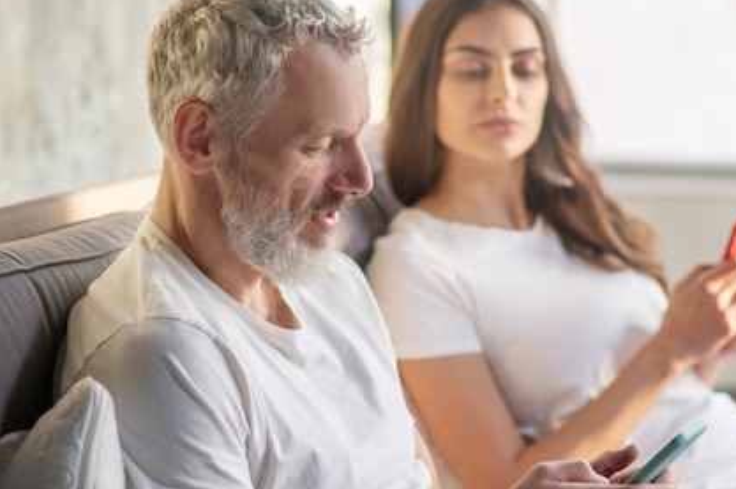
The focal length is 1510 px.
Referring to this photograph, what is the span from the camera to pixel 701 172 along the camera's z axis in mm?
3885

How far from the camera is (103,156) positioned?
2.64 m

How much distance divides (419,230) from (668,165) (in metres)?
1.76

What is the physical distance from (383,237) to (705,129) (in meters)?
1.80

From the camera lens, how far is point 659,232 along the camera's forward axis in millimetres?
3713

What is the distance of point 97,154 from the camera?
2626 mm

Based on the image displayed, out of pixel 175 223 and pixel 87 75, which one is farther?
pixel 87 75

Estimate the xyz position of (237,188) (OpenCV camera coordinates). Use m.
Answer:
(-0.13, -0.06, 1.55)

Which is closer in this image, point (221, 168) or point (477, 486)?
point (221, 168)

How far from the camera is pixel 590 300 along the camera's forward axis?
7.65 ft

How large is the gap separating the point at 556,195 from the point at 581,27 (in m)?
1.55

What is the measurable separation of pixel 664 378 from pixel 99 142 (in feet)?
3.49

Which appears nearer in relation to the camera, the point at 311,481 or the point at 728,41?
the point at 311,481

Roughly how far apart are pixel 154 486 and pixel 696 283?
1.17 meters

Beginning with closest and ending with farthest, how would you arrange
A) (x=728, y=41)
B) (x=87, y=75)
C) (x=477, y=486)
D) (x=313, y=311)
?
(x=313, y=311) < (x=477, y=486) < (x=87, y=75) < (x=728, y=41)

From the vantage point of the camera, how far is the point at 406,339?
2.14m

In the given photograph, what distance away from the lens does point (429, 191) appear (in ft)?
8.03

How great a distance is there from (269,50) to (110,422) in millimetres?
408

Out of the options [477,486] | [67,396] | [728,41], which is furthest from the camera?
[728,41]

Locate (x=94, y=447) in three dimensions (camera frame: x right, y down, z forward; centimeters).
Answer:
(-24, 18, 133)

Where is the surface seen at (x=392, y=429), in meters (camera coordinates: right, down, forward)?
(0.03, 0.21, 1.69)

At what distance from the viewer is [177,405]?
1.41 metres

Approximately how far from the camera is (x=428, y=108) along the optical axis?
94.7 inches
